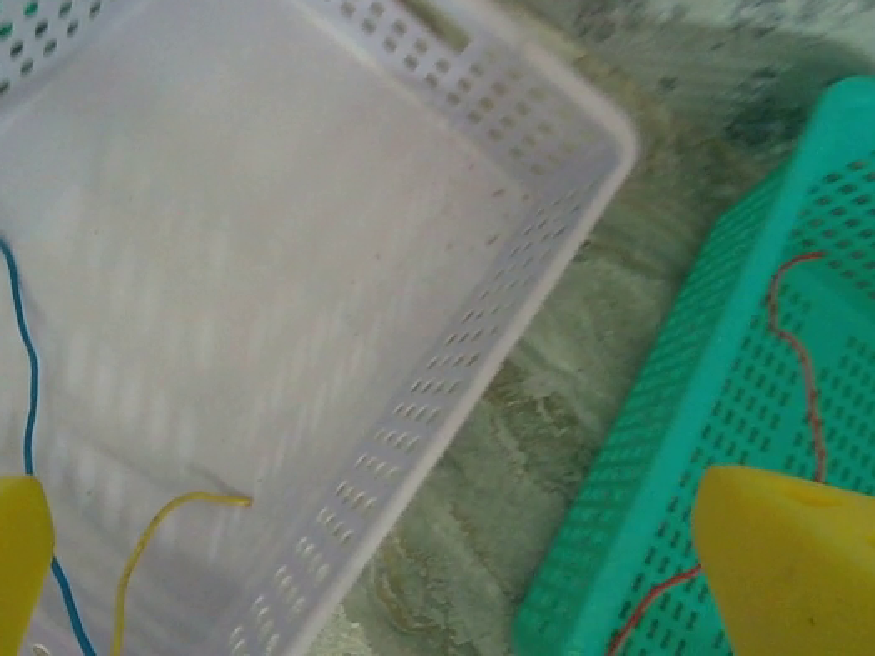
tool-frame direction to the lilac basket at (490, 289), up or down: down
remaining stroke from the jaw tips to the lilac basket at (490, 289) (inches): 9
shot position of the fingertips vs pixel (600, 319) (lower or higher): lower
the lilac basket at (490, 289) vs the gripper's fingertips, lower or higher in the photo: higher
